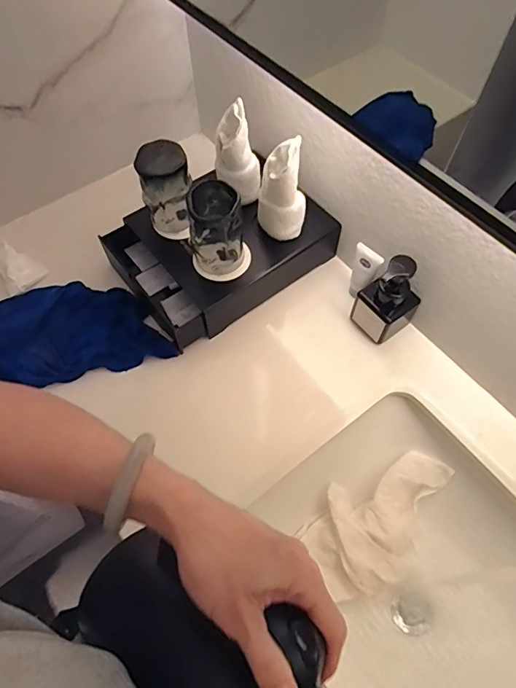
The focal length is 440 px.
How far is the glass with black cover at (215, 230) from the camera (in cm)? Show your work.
Edges: (207, 178), (226, 281)
Actual span ~ 14.6 cm
Apparent span = sqrt((226 - 207)**2 + (281 - 178)**2) = 105 px
Depth = focal length * actual span / apparent span = 440 * 14.6 / 105 = 61.2 cm
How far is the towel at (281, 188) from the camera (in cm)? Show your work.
Edges: (283, 141), (283, 241)
Actual span ~ 14.1 cm
Apparent span = 241 - 141 = 100 px
Depth = focal length * actual span / apparent span = 440 * 14.1 / 100 = 62.0 cm
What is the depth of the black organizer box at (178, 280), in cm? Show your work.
Edges: (146, 310), (313, 200)
Actual span ~ 31.9 cm
Apparent span = sqrt((313 - 146)**2 + (310 - 200)**2) = 200 px
Depth = focal length * actual span / apparent span = 440 * 31.9 / 200 = 70.2 cm
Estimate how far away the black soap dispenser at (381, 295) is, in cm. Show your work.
Edges: (416, 262), (356, 325)
Actual span ~ 12.2 cm
Apparent span = sqrt((416 - 356)**2 + (325 - 262)**2) = 87 px
Depth = focal length * actual span / apparent span = 440 * 12.2 / 87 = 61.7 cm
